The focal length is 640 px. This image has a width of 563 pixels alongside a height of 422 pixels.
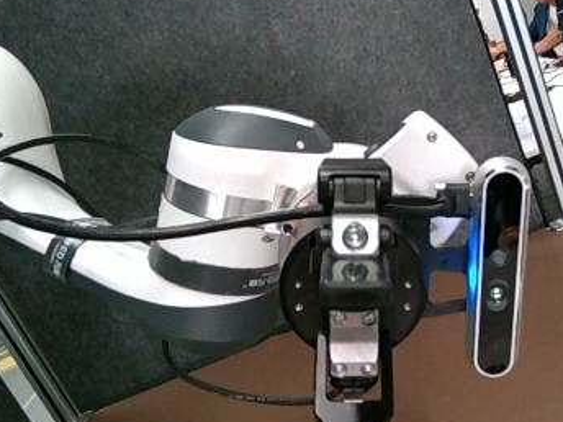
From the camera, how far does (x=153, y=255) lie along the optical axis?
39.7cm

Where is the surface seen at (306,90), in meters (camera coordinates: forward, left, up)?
(1.319, -0.055, 0.246)

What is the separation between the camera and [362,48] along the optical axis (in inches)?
51.09

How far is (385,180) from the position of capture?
0.312 metres

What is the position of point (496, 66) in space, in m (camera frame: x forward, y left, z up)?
(1.293, -0.450, 0.304)

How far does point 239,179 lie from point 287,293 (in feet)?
0.230

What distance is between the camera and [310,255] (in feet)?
1.119

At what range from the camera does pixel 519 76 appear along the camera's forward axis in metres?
1.229

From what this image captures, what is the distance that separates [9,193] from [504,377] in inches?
28.55

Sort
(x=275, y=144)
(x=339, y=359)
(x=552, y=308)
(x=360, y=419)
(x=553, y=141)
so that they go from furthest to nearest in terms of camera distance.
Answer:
1. (x=553, y=141)
2. (x=552, y=308)
3. (x=275, y=144)
4. (x=360, y=419)
5. (x=339, y=359)

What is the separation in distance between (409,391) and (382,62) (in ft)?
2.219

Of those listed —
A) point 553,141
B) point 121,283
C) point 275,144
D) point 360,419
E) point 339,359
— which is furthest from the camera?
point 553,141

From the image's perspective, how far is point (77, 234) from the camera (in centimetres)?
38.7

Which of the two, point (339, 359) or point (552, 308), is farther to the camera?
point (552, 308)

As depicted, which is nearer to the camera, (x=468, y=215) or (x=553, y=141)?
(x=468, y=215)

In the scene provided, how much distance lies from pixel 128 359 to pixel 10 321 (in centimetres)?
25.2

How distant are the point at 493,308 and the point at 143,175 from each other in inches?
45.01

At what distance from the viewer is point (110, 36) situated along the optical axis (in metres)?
1.305

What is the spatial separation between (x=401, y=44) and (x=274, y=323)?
100.9cm

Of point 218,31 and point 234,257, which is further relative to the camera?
point 218,31

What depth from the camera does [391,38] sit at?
1.292 metres

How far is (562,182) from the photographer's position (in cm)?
125.9

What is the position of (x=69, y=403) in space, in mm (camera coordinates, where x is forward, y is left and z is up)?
(1421, 456, -420)
